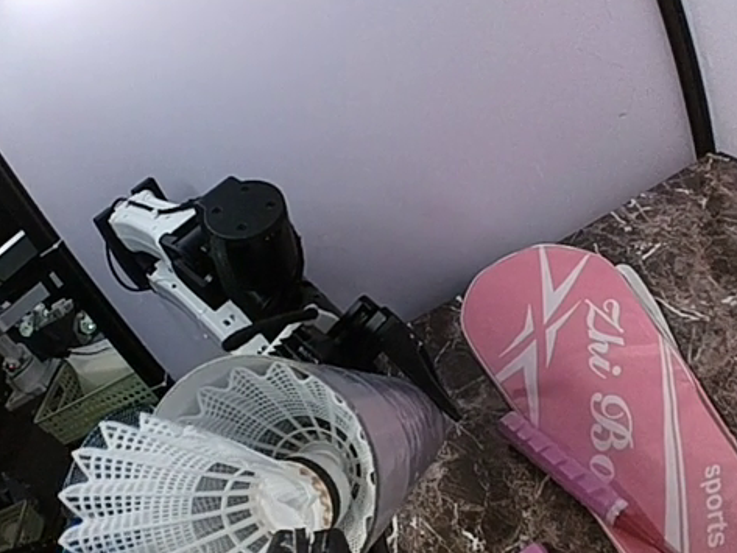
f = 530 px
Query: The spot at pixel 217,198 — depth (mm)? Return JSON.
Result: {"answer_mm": 360}
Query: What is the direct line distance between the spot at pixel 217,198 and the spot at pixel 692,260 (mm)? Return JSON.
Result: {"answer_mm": 584}
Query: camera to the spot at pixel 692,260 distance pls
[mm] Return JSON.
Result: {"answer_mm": 609}
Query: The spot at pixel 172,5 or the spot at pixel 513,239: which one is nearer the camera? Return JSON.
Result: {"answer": "spot at pixel 172,5"}
